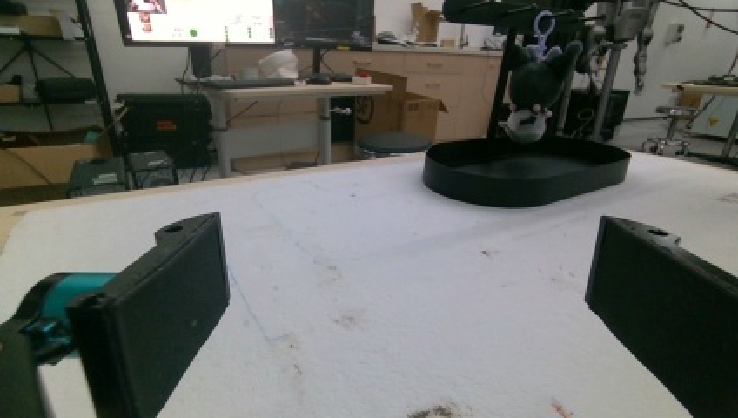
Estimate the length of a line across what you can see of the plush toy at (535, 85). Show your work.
True size ≈ 6.4 cm
Edges: (512, 75), (559, 97)
Apparent size = sqrt((559 - 512)^2 + (97 - 75)^2) = 52 px
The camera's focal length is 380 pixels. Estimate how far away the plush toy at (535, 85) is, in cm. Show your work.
Distance from the camera = focal length * true size / apparent size = 380 * 6.4 / 52 = 46.8 cm
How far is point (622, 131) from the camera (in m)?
3.581
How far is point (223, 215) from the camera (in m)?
0.336
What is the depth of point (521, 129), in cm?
47.9
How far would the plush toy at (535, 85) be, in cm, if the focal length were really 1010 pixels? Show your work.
Distance from the camera = focal length * true size / apparent size = 1010 * 6.4 / 52 = 124.3 cm
